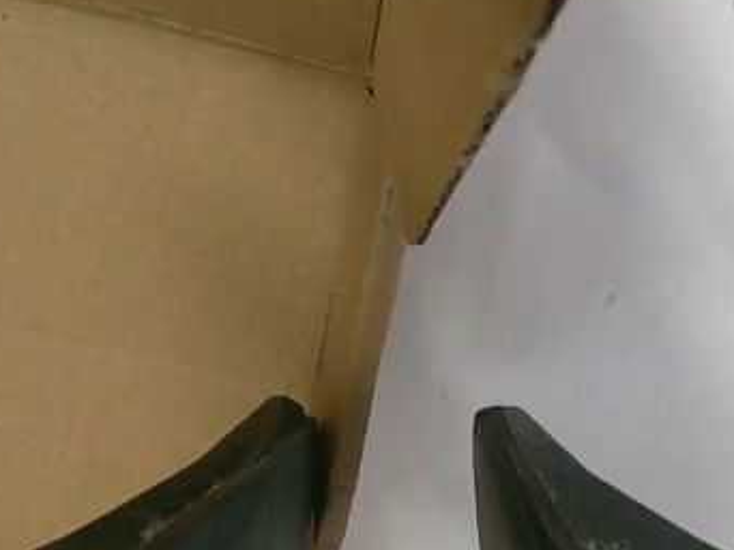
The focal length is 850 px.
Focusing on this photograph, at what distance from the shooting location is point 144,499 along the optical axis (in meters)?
0.093

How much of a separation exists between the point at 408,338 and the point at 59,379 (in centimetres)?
6.7

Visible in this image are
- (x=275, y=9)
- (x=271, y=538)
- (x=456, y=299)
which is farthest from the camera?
(x=456, y=299)

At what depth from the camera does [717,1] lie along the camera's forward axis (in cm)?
13.4

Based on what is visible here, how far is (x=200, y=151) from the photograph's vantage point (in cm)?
14.6

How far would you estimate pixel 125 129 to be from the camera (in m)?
0.145

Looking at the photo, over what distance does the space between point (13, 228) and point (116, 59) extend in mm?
36

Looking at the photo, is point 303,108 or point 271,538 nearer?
point 271,538

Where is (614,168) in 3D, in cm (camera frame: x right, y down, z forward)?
(4.3, -1.8, 14.6)

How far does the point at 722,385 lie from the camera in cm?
16.0

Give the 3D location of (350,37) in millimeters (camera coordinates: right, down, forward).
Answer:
(-2, -38, 138)

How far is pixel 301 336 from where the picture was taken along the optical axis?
6.25 inches

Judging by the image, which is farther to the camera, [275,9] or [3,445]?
[3,445]

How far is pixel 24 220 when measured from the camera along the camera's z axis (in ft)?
0.497

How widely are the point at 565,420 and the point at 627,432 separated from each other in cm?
1.3

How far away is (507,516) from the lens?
4.19 inches

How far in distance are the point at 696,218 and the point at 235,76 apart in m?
0.084

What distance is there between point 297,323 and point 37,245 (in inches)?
1.89

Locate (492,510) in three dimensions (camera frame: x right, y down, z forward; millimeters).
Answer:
(19, 36, 125)

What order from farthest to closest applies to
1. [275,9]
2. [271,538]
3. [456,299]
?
[456,299] > [275,9] > [271,538]

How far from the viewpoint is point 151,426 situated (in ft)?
0.547

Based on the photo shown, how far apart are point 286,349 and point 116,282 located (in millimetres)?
33

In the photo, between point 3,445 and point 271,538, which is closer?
point 271,538
